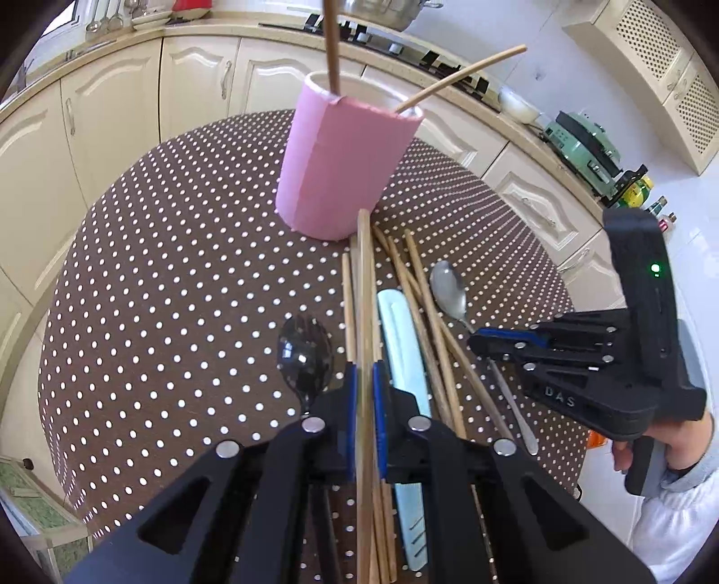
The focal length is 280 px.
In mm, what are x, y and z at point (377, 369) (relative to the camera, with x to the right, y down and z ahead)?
(6, 28, 110)

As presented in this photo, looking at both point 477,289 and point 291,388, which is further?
point 477,289

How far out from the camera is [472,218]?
0.991 ft

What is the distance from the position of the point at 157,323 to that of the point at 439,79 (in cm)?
76.0

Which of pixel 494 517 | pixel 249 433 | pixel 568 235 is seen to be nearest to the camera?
pixel 494 517

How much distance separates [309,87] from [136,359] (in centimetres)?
17.9

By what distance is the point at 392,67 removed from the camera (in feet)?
1.569

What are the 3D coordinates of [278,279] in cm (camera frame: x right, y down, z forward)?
(-5.2, -1.3, 16.9)

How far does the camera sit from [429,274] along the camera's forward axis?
0.723ft

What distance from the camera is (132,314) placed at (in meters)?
0.120

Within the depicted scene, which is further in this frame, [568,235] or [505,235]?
[568,235]

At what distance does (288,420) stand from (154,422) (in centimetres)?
7.2

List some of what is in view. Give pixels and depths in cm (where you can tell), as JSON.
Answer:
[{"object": "curved countertop", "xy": [279, 21]}, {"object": "black gas hob", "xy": [405, 50]}, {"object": "round bench", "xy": [157, 268], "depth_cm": 14.0}, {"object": "steel pot", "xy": [381, 9]}, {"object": "green appliance", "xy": [583, 143]}]

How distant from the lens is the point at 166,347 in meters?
0.121

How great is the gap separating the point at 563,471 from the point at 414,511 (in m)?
0.168

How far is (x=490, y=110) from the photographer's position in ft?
1.683

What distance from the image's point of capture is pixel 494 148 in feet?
1.850

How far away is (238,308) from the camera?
14.9cm
